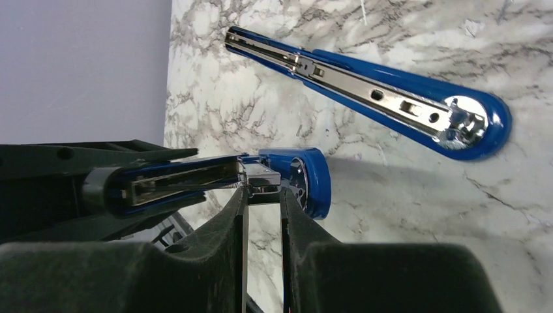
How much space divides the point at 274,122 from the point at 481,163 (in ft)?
0.622

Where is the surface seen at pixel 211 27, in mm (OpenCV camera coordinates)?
(-102, -199, 430)

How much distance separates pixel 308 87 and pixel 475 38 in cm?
12.5

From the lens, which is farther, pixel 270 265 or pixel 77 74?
pixel 77 74

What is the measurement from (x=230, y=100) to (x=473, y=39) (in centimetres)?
28.4

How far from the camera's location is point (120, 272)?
0.105ft

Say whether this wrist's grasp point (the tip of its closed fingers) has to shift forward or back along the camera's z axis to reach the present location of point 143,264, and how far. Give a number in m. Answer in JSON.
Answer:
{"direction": "back", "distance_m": 0.115}

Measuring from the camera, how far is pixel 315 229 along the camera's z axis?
0.292 feet

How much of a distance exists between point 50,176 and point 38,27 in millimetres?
532

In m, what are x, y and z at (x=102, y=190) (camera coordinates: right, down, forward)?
(-0.087, 0.016, 0.139)

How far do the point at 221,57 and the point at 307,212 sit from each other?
0.310m

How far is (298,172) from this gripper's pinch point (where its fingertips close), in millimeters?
30

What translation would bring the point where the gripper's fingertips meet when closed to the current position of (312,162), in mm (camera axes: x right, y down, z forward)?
(25, -17, 16)

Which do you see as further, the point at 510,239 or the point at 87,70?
the point at 87,70

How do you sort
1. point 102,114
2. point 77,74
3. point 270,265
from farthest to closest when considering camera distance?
1. point 102,114
2. point 77,74
3. point 270,265

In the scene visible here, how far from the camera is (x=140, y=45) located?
0.626 m

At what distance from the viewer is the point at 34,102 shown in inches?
21.41

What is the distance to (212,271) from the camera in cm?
5.3

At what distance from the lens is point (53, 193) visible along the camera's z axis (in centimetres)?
18.9

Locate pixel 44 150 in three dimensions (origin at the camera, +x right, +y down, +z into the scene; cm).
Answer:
(-14.5, -0.4, 17.3)

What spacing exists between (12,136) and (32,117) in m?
0.050

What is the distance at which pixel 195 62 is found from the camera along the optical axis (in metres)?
0.486

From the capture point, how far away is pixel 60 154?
178 millimetres

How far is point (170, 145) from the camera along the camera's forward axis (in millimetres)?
609

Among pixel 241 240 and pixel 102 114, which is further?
pixel 102 114

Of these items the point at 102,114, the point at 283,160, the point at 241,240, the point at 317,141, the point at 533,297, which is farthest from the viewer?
the point at 102,114

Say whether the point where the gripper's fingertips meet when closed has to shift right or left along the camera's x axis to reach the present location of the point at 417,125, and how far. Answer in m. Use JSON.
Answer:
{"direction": "right", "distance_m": 0.077}
